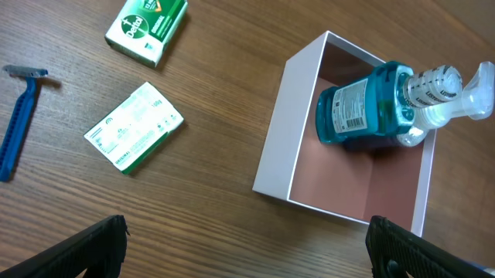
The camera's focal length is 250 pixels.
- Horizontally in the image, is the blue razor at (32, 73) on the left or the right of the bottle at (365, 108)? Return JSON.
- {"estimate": "left"}
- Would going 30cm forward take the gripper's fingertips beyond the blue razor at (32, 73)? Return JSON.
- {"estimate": true}
